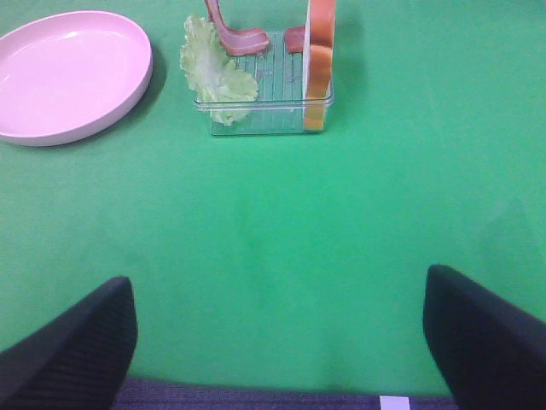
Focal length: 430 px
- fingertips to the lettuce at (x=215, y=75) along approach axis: 358 mm.
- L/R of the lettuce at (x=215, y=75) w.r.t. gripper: Left.
